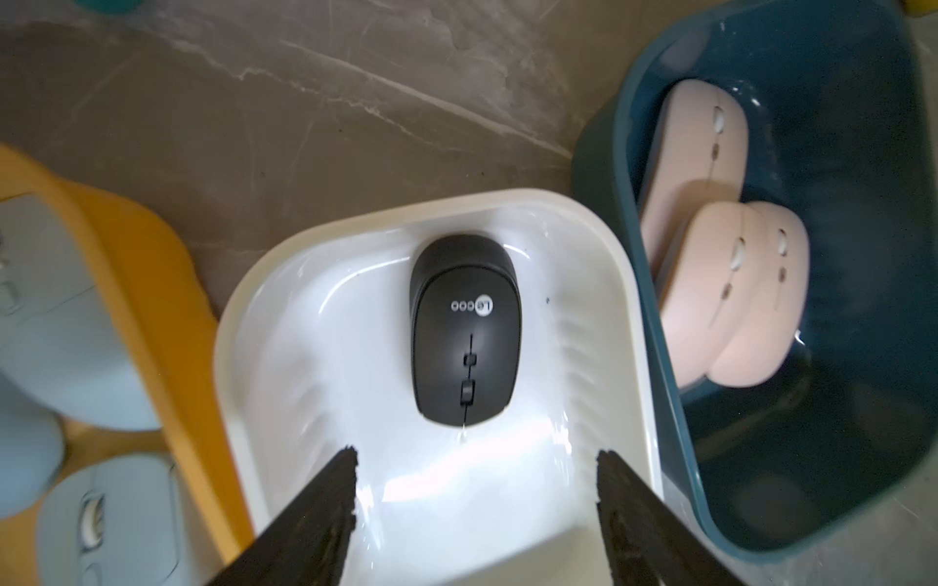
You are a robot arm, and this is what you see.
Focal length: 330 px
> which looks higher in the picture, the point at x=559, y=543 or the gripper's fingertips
the gripper's fingertips
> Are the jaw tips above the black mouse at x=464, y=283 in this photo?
no
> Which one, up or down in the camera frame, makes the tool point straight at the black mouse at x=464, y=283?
up
